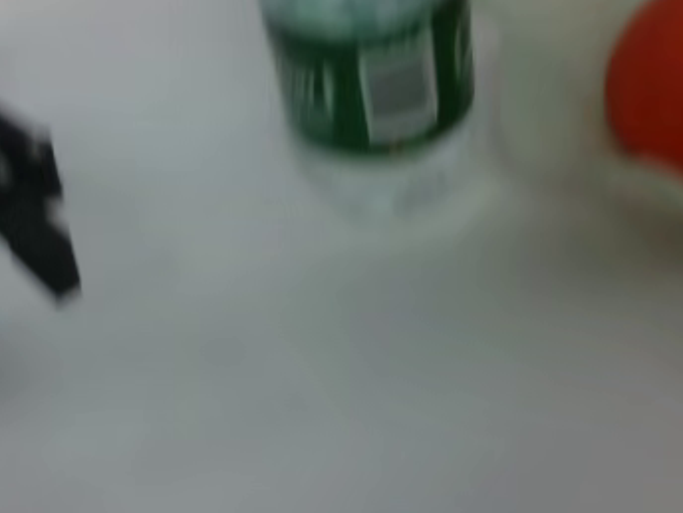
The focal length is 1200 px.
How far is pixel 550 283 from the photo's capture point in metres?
0.353

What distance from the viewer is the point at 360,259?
367 mm

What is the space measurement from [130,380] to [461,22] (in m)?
0.139

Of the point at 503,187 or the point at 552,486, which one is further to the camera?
the point at 503,187

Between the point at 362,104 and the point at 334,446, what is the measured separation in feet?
0.313

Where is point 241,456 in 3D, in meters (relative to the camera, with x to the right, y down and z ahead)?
(-0.028, 0.055, 0.329)

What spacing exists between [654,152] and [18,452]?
200 mm

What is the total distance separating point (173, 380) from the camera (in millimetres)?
347

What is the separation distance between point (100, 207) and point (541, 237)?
143 millimetres

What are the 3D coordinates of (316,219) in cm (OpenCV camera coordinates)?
(-0.8, -1.2, 37.9)

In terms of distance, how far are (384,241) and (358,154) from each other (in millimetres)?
31

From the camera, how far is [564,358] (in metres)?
0.336

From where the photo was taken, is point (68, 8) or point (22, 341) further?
point (68, 8)

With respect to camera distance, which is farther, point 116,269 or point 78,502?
point 116,269

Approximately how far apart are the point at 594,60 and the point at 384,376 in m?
0.119

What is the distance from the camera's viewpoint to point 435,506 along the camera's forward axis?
313 mm

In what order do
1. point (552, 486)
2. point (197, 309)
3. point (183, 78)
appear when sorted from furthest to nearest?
1. point (183, 78)
2. point (197, 309)
3. point (552, 486)

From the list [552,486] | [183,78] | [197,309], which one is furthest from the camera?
[183,78]

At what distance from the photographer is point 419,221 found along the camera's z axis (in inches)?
14.71

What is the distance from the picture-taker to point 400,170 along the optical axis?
36.3 centimetres

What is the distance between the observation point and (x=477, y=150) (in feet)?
1.280

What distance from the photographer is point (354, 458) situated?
1.064 ft

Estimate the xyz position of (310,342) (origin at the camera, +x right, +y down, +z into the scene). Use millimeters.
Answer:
(-9, 25, 350)
